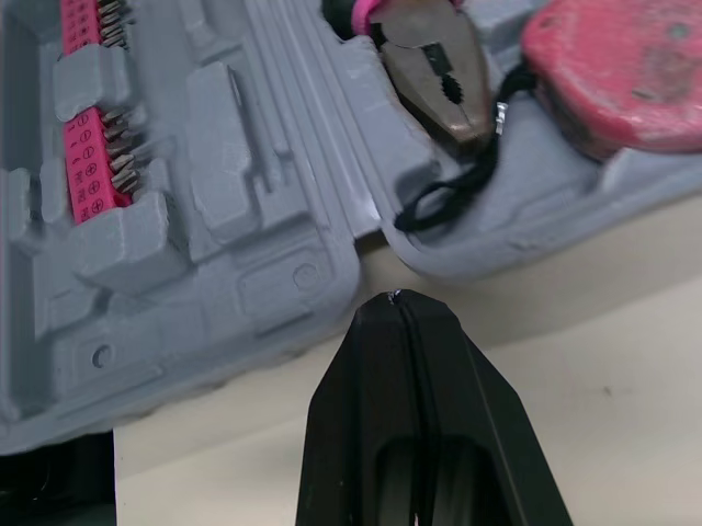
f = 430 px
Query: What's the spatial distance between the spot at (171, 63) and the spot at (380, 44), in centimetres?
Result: About 9.3 centimetres
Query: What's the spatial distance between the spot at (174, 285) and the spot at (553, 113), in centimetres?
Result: About 12.4 centimetres
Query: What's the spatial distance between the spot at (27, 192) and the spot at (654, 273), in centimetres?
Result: About 20.2 centimetres
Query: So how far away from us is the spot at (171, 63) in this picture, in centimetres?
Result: About 17.5 centimetres
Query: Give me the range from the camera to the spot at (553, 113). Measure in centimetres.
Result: About 11.8 centimetres
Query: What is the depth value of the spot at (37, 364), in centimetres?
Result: About 14.3 centimetres
